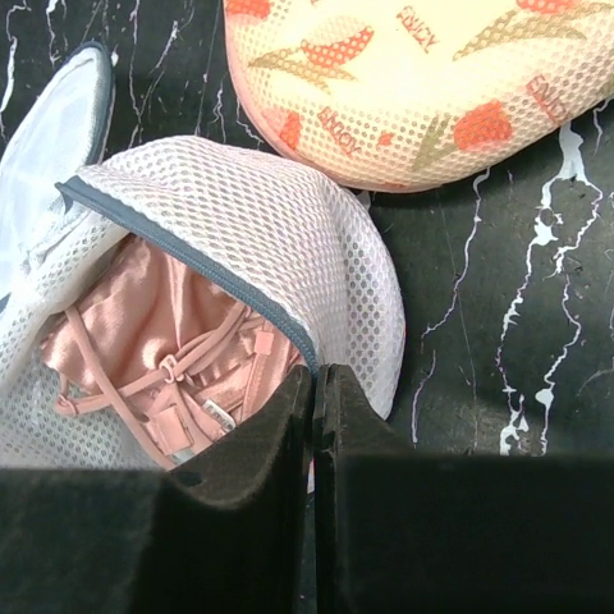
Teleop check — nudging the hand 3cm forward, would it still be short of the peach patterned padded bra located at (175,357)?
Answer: Yep
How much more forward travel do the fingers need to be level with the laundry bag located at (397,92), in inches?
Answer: 4.3in
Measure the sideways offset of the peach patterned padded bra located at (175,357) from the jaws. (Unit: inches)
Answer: Left by 2.4in
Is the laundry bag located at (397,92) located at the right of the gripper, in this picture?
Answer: Yep
